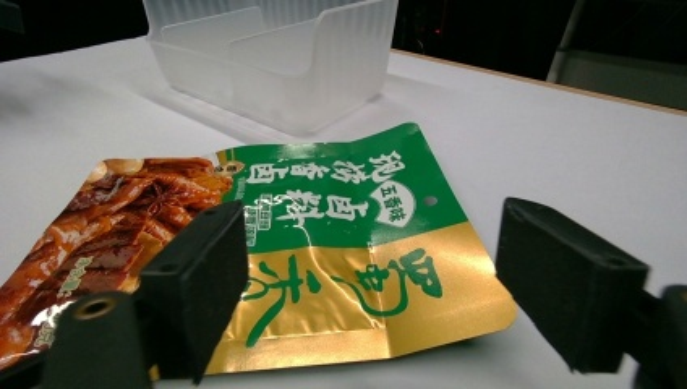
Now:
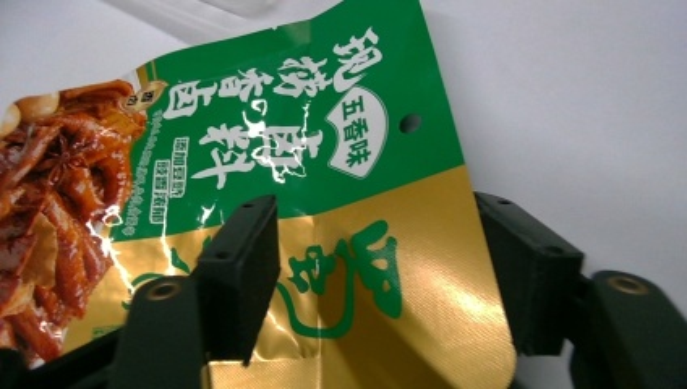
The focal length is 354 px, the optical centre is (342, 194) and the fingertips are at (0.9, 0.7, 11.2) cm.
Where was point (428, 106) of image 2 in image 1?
[440, 192]
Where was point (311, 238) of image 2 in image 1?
[369, 260]
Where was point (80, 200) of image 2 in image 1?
[180, 225]
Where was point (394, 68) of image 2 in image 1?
[414, 173]
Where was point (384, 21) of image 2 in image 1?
[404, 149]
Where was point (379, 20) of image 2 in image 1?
[400, 148]
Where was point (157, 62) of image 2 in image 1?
[236, 150]
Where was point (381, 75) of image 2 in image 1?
[406, 175]
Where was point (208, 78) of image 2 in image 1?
[278, 163]
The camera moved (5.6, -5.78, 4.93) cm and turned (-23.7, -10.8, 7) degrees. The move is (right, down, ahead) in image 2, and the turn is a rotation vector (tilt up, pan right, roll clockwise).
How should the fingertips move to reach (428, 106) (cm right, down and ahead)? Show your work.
Match in image 1: (440, 192)
Lens distortion: small
Corrected for the turn = (440, 192) rotated by (23.7, 10.8, -7) degrees = (522, 10)
Parallax in y = 10 - 106 = -96 px
Pixels from centre = 10 - 194 = -184 px
Depth = (focal length * move down - pixels from centre * move ahead) / parallax = (354 * (-5.78) - (-184) * 4.93) / (-96) = (-2046.12 - (-907.12)) / (-96) = -1139 / (-96) = 11.9 cm
Right of the camera = (x - centre x) * depth / focal length = (428 - 342) * 11.9 / 354 = 2.9 cm
Down from the camera = (y - centre y) * depth / focal length = (106 - 194) * 11.9 / 354 = -3.0 cm
Offset = (right, down, depth) - fingertips = (2.9, -3.0, 11.9) - (0.9, 0.7, 11.2) = (2.0, -3.7, 0.7) cm
Between the fingers? no
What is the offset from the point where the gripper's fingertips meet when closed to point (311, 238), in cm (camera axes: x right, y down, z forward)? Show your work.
Match in image 1: (369, 260)
Lens distortion: small
Corrected for the turn = (369, 260) rotated by (23.7, 10.8, -7) degrees = (438, 103)
Parallax in y = 103 - 238 = -135 px
Pixels from centre = 103 - 194 = -91 px
Depth = (focal length * move down - pixels from centre * move ahead) / parallax = (354 * (-5.78) - (-91) * 4.93) / (-135) = (-2046.12 - (-448.63)) / (-135) = -1597.49 / (-135) = 11.8 cm
Right of the camera = (x - centre x) * depth / focal length = (311 - 342) * 11.8 / 354 = -1.0 cm
Down from the camera = (y - centre y) * depth / focal length = (238 - 194) * 11.8 / 354 = 1.5 cm
Offset = (right, down, depth) - fingertips = (-1.0, 1.5, 11.8) - (0.9, 0.7, 11.2) = (-1.9, 0.8, 0.6) cm
Between the fingers? maybe
